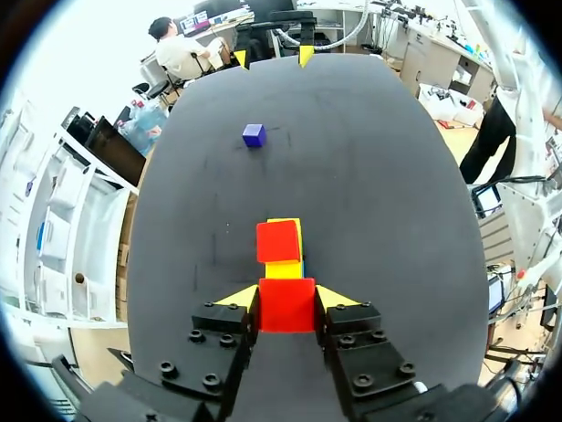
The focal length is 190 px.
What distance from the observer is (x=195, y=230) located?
291 mm

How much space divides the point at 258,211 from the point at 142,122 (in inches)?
75.59

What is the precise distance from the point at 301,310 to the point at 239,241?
19.0 cm

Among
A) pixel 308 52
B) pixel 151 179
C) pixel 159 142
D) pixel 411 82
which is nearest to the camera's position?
pixel 308 52

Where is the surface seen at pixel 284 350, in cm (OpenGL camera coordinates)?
(0.3, -18.3, -20.5)

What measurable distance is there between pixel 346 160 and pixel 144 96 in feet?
7.216

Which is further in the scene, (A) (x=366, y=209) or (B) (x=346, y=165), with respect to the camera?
(B) (x=346, y=165)

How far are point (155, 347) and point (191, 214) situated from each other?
259 mm

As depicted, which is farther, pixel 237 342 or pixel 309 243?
pixel 309 243

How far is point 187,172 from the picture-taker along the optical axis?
344 millimetres

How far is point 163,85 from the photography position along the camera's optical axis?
1465mm

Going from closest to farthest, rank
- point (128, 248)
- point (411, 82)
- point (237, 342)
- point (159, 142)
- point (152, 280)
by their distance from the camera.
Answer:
point (237, 342)
point (152, 280)
point (159, 142)
point (128, 248)
point (411, 82)

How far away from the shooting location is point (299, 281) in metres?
0.102

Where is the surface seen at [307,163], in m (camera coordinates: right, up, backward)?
(0.042, 0.076, -0.304)

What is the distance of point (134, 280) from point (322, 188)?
0.385m

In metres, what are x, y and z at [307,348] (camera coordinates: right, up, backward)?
(0.033, -0.178, -0.202)

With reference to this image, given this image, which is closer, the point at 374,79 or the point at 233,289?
the point at 233,289

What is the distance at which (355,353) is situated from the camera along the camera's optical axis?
0.054 meters

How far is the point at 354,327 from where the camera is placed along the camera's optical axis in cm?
6.8

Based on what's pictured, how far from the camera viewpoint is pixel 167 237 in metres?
0.296

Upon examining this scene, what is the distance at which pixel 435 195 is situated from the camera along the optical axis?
0.247 metres

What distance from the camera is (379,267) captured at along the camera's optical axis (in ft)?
0.742

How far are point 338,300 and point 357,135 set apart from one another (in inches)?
12.26
